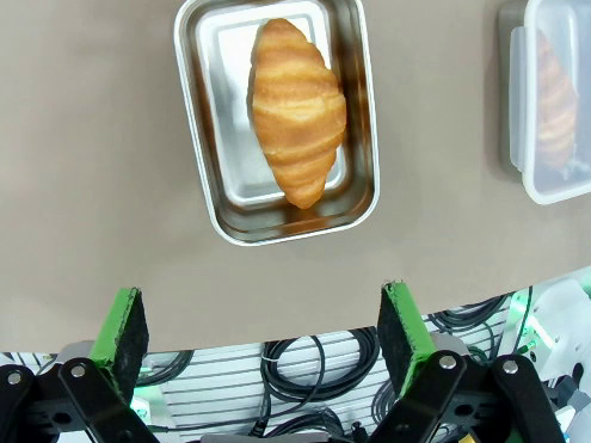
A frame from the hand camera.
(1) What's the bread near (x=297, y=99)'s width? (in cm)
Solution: About 6.7 cm.
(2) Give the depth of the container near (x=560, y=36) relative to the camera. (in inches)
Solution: Depth: 13.1 in.
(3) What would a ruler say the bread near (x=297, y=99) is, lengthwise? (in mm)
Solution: around 136 mm
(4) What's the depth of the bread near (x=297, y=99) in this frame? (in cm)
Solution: Around 29.3 cm.
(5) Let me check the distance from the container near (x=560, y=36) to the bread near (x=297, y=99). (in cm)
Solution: ~29.0 cm
